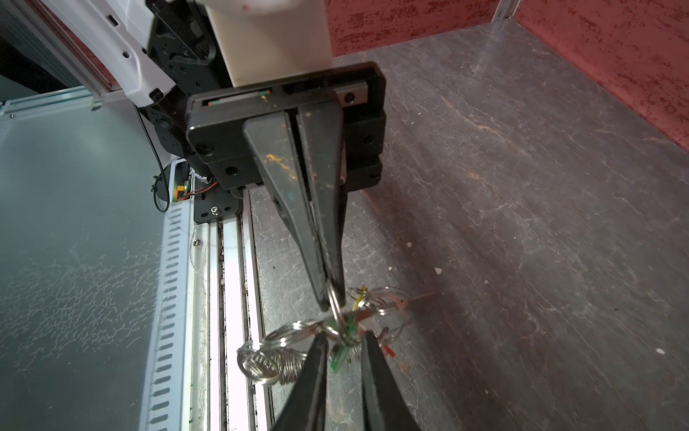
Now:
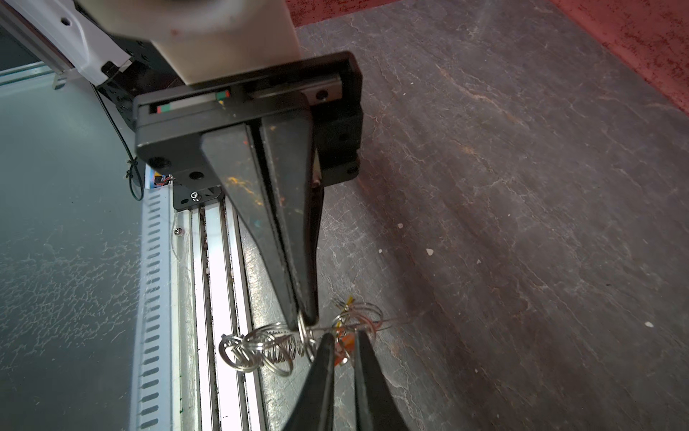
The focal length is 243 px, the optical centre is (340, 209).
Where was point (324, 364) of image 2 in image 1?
on the gripper
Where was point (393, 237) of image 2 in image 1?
[402, 255]
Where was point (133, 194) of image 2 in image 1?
[157, 206]
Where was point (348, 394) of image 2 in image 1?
[357, 408]
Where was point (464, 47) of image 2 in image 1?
[468, 83]
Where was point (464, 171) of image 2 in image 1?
[470, 194]
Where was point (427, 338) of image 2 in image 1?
[436, 356]
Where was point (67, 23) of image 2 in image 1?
[127, 56]
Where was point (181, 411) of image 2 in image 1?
[190, 421]
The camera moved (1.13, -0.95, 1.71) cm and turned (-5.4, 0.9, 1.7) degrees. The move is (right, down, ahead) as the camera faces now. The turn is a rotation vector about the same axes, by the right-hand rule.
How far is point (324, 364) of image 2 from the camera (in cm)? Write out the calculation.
In image 1: it moves with the camera, so can't triangulate
Estimated depth ~ 7.5 cm
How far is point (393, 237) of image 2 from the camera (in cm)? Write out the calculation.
In image 1: (402, 255)
Lens distortion: small
With the camera's turn undone = (402, 255) rotated by (5.4, -0.9, -1.7) degrees = (398, 230)
Parallax in y = 230 - 237 = -7 px, too small to triangulate
Estimated depth ~ 32.2 cm
